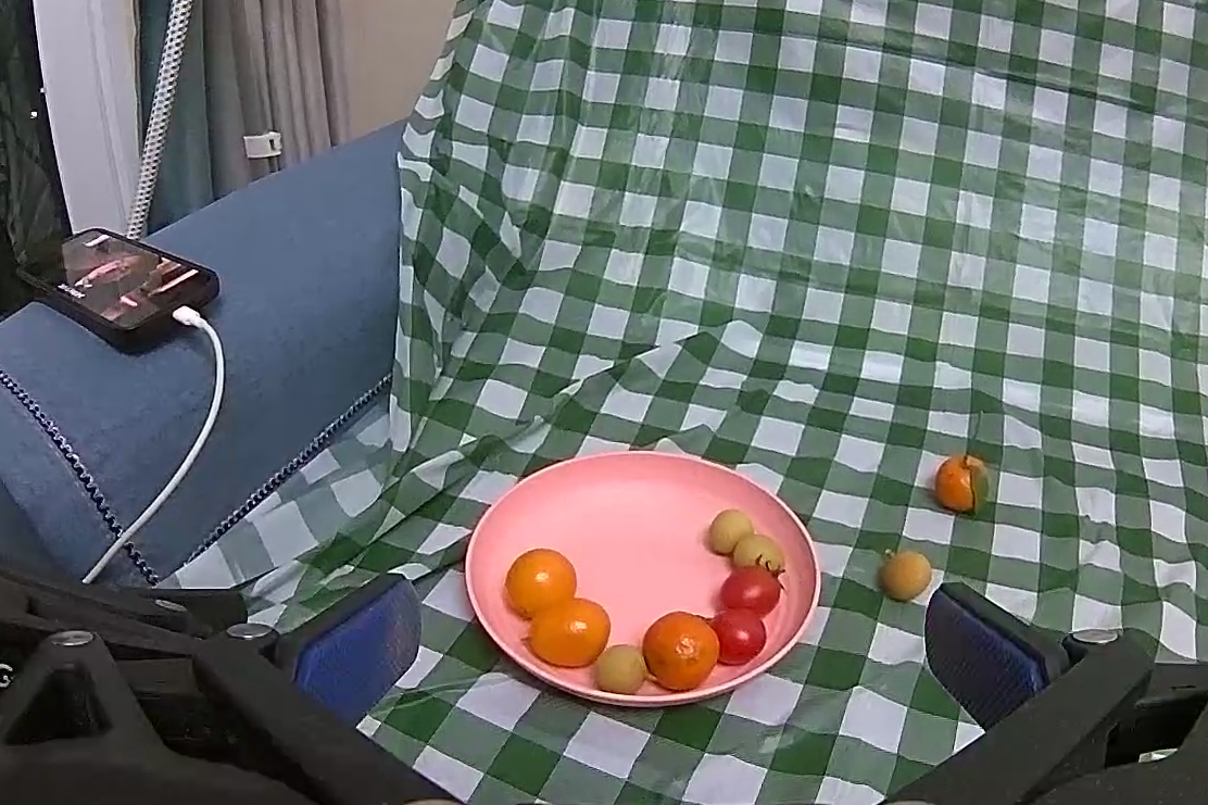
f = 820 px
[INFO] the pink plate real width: 0.195m
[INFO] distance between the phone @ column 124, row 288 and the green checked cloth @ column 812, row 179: 0.565m
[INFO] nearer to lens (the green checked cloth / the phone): the phone
